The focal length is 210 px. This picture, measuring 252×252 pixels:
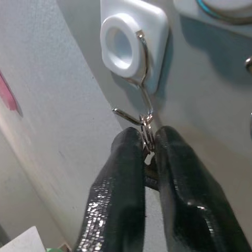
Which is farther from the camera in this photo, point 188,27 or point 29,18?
point 29,18

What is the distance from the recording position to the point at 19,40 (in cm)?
28.1

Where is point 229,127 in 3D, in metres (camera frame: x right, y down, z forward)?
(0.042, 0.001, 0.086)

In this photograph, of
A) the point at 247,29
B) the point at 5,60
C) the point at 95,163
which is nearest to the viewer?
the point at 247,29

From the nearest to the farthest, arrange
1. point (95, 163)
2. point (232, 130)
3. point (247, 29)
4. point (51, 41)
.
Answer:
point (247, 29) < point (232, 130) < point (51, 41) < point (95, 163)

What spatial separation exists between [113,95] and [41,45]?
12.5 centimetres

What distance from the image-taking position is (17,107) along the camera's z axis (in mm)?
535

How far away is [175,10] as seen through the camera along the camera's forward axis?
0.08 metres

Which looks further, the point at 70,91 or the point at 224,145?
the point at 70,91

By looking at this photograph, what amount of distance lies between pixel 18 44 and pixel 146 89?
253mm

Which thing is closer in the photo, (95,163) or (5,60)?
(95,163)

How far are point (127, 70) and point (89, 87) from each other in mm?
82

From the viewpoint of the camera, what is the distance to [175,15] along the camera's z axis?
0.271ft

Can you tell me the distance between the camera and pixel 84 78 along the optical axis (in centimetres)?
18.0

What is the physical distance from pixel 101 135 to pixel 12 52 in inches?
9.00

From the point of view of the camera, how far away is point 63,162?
0.41 m

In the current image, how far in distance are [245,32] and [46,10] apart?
167 millimetres

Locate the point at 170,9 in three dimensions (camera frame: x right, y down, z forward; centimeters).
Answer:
(1.7, -4.6, 8.3)

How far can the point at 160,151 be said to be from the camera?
3.33 inches

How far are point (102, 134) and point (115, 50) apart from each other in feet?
0.34

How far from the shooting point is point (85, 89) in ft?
0.62

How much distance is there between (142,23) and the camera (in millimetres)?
93

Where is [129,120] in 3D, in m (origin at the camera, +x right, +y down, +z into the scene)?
(0.002, -0.003, 0.126)
